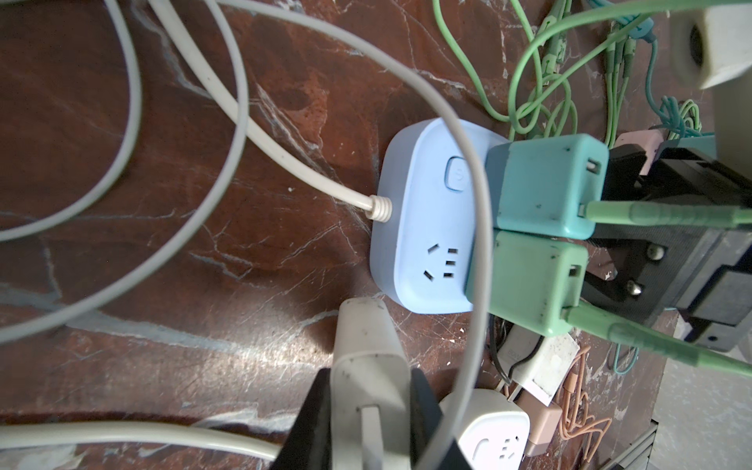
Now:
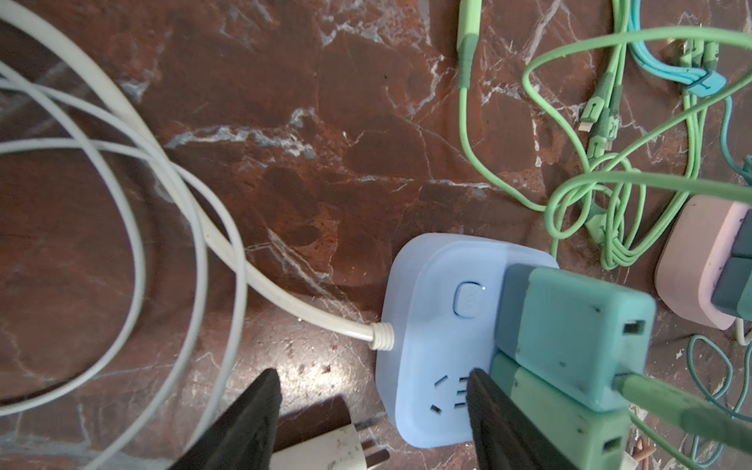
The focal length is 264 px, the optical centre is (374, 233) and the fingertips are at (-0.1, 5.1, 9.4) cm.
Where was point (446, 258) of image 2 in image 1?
[440, 131]
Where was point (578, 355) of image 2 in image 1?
[551, 193]
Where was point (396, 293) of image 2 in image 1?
[392, 169]
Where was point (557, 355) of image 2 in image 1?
[534, 201]
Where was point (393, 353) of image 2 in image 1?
[390, 223]
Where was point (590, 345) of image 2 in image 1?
[561, 182]
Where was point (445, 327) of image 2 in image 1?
[438, 197]
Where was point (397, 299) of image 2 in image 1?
[393, 173]
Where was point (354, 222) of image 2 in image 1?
[343, 96]
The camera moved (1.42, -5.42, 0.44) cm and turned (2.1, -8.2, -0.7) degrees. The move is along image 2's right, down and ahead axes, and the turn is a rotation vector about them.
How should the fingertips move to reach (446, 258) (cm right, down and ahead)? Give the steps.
Same point in image 1: (440, 131)
Lens distortion: small
Corrected for the turn = (440, 131) rotated by (-2.1, 8.2, 0.7) degrees = (482, 138)
Disparity in y = 138 − 258 = -120 px
Pixels from centre = 138 − 233 = -95 px
Depth = (focal length × move down − pixels from centre × move ahead) / disparity = (264 × (-5.42) − (-95) × 0.44) / (-120) = (-1430.88 − (-41.8)) / (-120) = -1389.08 / (-120) = 11.6 cm
Right of the camera = (x − centre x) × depth / focal length = (446 − 374) × 11.6 / 264 = 3.2 cm
Down from the camera = (y − centre y) × depth / focal length = (258 − 233) × 11.6 / 264 = 1.1 cm
Offset = (right, down, depth) − fingertips = (3.2, 1.1, 11.6) − (-0.1, 5.1, 9.4) = (3.3, -4.0, 2.2) cm
Is that point where the fingertips would close? no
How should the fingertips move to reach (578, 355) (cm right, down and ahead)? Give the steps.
Same point in image 1: (551, 193)
Lens distortion: small
Corrected for the turn = (551, 193) rotated by (-2.1, 8.2, 0.7) degrees = (611, 201)
Disparity in y = 201 − 355 = -154 px
Pixels from centre = 201 − 233 = -32 px
Depth = (focal length × move down − pixels from centre × move ahead) / disparity = (264 × (-5.42) − (-32) × 0.44) / (-154) = (-1430.88 − (-14.08)) / (-154) = -1416.8 / (-154) = 9.2 cm
Right of the camera ≈ 7.2 cm
Down from the camera ≈ 4.0 cm
Offset = (right, down, depth) − fingertips = (7.2, 4.0, 9.2) − (-0.1, 5.1, 9.4) = (7.3, -1.1, -0.2) cm
Is that point where the fingertips would close? no
